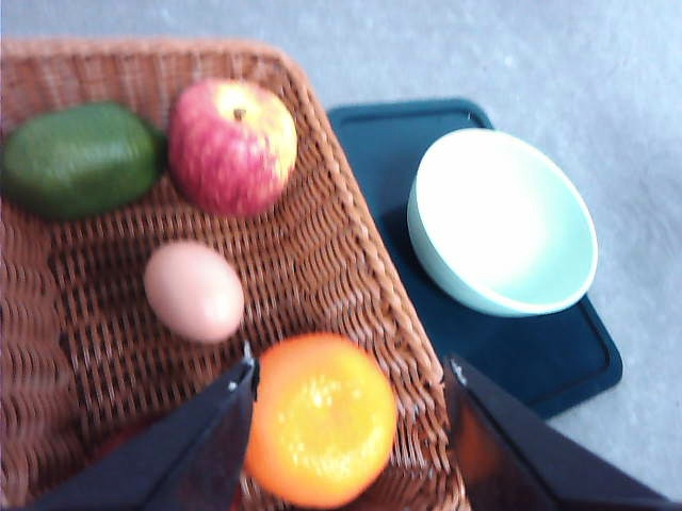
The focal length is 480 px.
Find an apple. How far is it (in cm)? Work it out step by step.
Position in the image: (232, 145)
Endpoints: (232, 80), (232, 216)
Size in the image = 216 - 80 = 136 px
Real size ~ 7.7 cm
Distance from the camera = focal length * real size / size in the image = 480 * 7.7 / 136 = 27.2 cm
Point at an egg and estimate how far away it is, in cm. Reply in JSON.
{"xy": [193, 291], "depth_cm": 23.9}
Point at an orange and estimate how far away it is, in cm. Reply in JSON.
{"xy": [321, 421], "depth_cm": 21.3}
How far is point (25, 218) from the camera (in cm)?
25.1
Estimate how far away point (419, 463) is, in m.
0.246
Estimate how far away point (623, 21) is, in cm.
64.8
